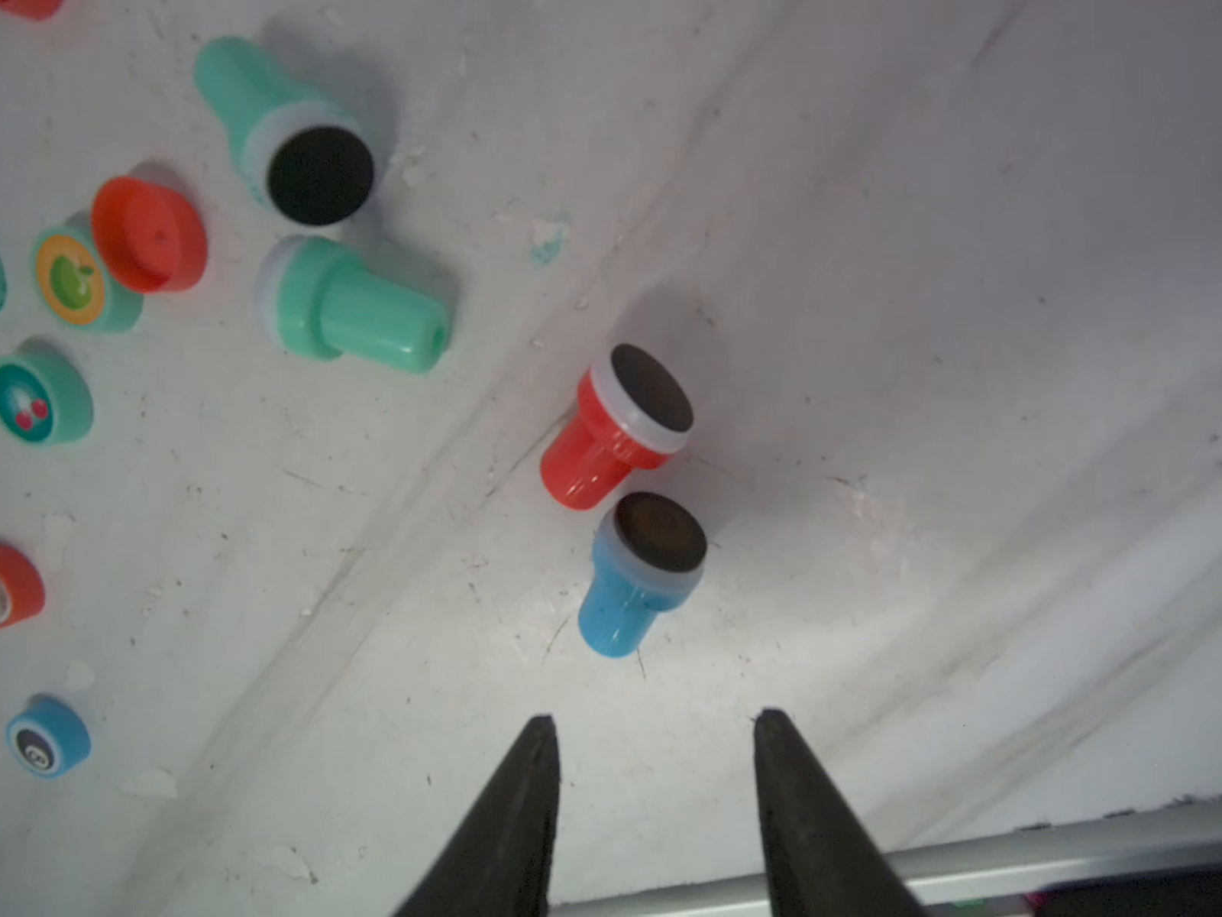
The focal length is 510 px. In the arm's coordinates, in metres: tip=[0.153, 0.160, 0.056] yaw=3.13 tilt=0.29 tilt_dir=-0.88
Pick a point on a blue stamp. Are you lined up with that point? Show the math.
Blue stamp: pixel (639, 573)
Going straight down, the gripper lands at: (689, 605)
Error right in the image ≈ -0.008 m
Error up in the image ≈ 0.021 m
Image right, in the arm's axes = (cos(yaw), sin(yaw)) = (cos(3.13), sin(3.13)) = (-1.000, 0.012)
Image up, in the arm's axes = (-sin(yaw), cos(yaw)) = (-0.012, -1.000)
Move = error right × image right + error up × image up = -0.008 × (-1.000, 0.012) + 0.021 × (-0.012, -1.000) = (0.008, -0.021) m
New position = tip + move = (0.153, 0.160) + (0.008, -0.021) = (0.161, 0.139) m
Distance to move = √(0.008² + (-0.021)²) = 0.022 m
Lined up (within 0.02 m)? 0.022 ≥ 0.02, so no
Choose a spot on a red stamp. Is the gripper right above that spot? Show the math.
Red stamp: pixel (619, 428)
Going straight down, the gripper lands at: (689, 605)
Error right in the image ≈ -0.013 m
Error up in the image ≈ 0.051 m
Image right, in the arm's axes = (cos(yaw), sin(yaw)) = (cos(3.13), sin(3.13)) = (-1.000, 0.012)
Image up, in the arm's axes = (-sin(yaw), cos(yaw)) = (-0.012, -1.000)
Move = error right × image right + error up × image up = -0.013 × (-1.000, 0.012) + 0.051 × (-0.012, -1.000) = (0.012, -0.051) m
New position = tip + move = (0.153, 0.160) + (0.012, -0.051) = (0.165, 0.109) m
Distance to move = √(0.012² + (-0.051)²) = 0.052 m
Lined up (within 0.02 m)? 0.052 ≥ 0.02, so no
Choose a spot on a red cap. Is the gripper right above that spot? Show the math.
Red cap: pixel (149, 234)
Going straight down, the gripper lands at: (689, 605)
Error right in the image ≈ -0.148 m
Error up in the image ≈ 0.090 m
Image right, in the arm's axes = (cos(yaw), sin(yaw)) = (cos(3.13), sin(3.13)) = (-1.000, 0.012)
Image up, in the arm's axes = (-sin(yaw), cos(yaw)) = (-0.012, -1.000)
Move = error right × image right + error up × image up = -0.148 × (-1.000, 0.012) + 0.090 × (-0.012, -1.000) = (0.147, -0.092) m
New position = tip + move = (0.153, 0.160) + (0.147, -0.092) = (0.300, 0.068) m
Distance to move = √(0.147² + (-0.092)²) = 0.173 m
Lined up (within 0.02 m)? 0.173 ≥ 0.02, so no
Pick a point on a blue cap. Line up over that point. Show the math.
Blue cap: pixel (48, 734)
Going straight down, the gripper lands at: (689, 605)
Error right in the image ≈ -0.232 m
Error up in the image ≈ -0.069 m
Image right, in the arm's axes = (cos(yaw), sin(yaw)) = (cos(3.13), sin(3.13)) = (-1.000, 0.012)
Image up, in the arm's axes = (-sin(yaw), cos(yaw)) = (-0.012, -1.000)
Move = error right × image right + error up × image up = -0.232 × (-1.000, 0.012) + (-0.069) × (-0.012, -1.000) = (0.233, 0.066) m
New position = tip + move = (0.153, 0.160) + (0.233, 0.066) = (0.386, 0.226) m
Distance to move = √(0.233² + 0.066²) = 0.242 m
Already lined up (within 0.02 m)? 0.242 ≥ 0.02, so no
